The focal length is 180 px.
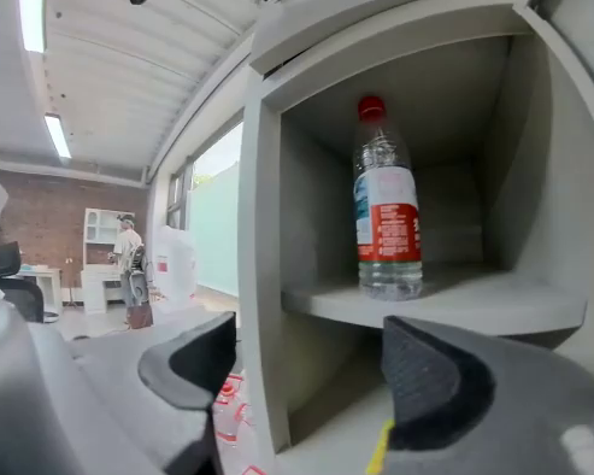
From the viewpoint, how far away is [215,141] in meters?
1.969

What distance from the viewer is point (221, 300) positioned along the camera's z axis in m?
1.744

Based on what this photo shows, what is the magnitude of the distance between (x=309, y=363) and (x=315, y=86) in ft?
1.068

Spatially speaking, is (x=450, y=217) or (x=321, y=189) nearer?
(x=321, y=189)

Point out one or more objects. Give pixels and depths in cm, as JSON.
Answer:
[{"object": "locker", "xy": [262, 285], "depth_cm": 16.0}, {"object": "bottle", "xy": [387, 211], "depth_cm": 15.1}]

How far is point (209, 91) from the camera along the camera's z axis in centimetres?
138.1

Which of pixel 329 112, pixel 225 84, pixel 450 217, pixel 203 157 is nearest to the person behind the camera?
pixel 329 112

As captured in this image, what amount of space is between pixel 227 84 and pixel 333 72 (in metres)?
1.770

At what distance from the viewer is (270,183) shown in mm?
170

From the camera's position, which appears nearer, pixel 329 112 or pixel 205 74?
pixel 329 112

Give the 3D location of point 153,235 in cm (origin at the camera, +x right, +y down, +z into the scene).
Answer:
(-251.3, -0.2, 274.4)

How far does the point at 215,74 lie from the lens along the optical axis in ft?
3.908

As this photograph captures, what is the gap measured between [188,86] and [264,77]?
2.233 meters

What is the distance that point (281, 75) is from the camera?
0.482 ft

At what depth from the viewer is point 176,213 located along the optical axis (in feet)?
8.880

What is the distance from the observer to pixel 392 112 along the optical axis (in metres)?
0.201

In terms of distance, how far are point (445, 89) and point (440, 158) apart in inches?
8.87

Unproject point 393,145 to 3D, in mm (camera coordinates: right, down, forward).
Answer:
(97, -92, 156)
